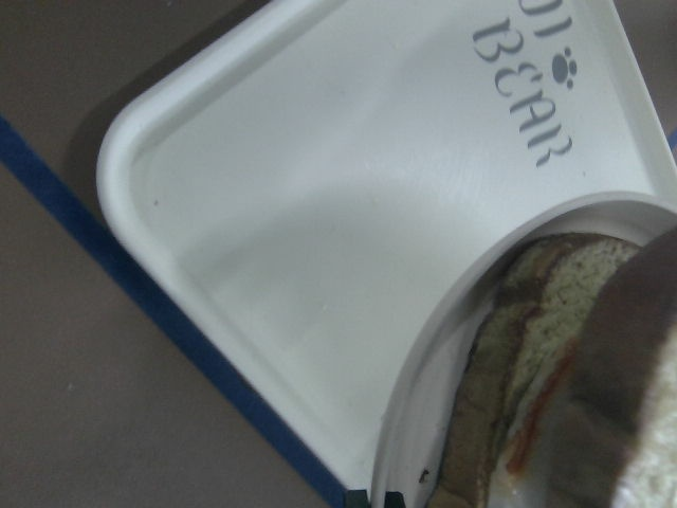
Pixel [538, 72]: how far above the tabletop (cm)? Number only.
0.0
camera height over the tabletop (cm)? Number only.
19.4
